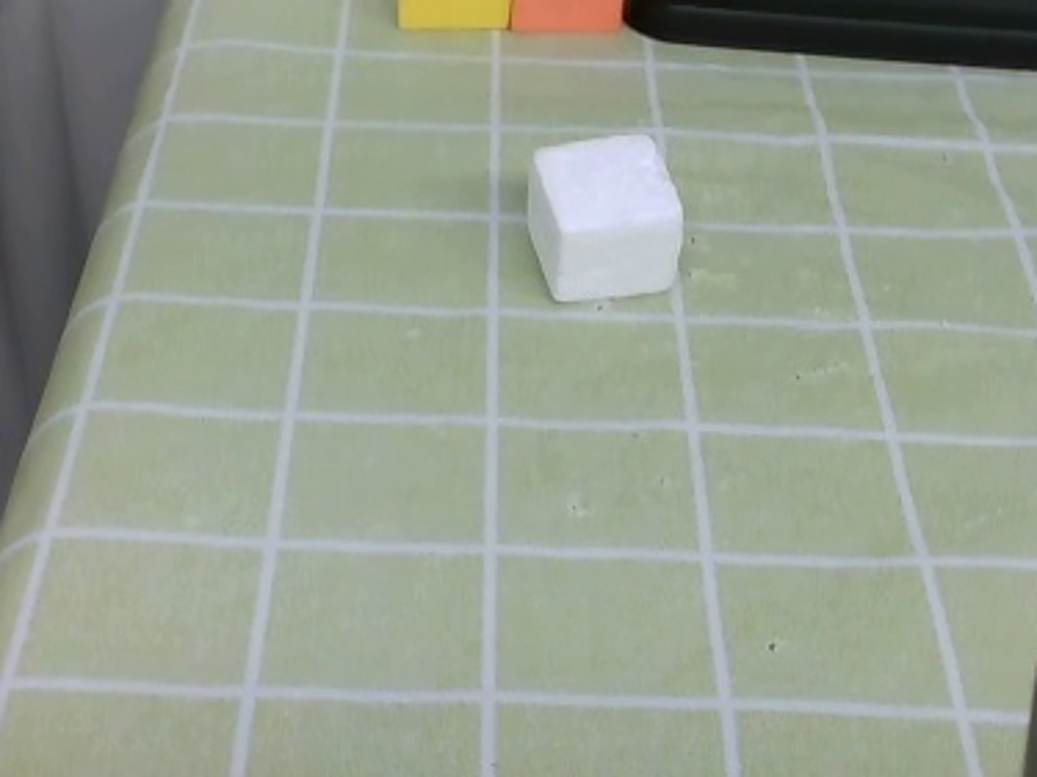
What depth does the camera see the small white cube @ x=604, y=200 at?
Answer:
approx. 43.9 cm
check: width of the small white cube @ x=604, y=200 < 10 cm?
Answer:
yes
